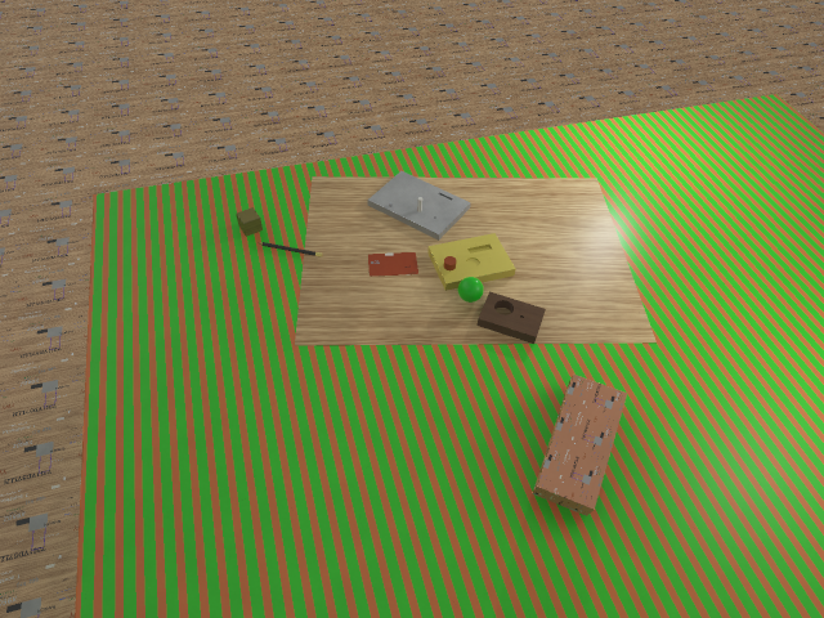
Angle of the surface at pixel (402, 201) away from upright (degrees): 90
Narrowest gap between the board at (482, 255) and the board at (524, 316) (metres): 0.037
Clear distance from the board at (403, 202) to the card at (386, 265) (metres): 0.052
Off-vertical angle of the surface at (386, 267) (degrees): 90
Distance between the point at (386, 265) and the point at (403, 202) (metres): 0.158
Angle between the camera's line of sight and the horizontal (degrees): 50
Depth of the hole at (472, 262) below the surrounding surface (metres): 0.003
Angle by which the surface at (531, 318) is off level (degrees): 0
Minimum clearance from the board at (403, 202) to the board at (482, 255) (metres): 0.026
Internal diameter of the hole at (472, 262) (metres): 0.024
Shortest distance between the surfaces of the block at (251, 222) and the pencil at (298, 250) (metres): 0.029
